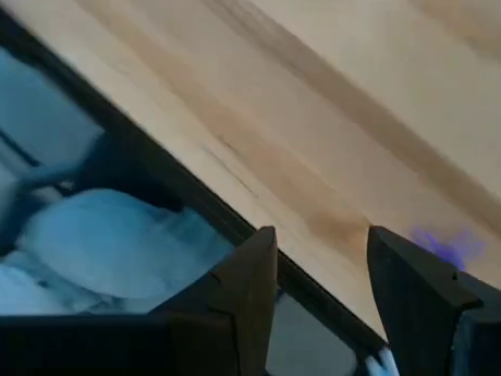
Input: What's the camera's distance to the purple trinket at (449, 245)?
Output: approximately 152 mm
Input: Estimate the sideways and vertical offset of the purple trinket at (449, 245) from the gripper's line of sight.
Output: right 57 mm, down 24 mm
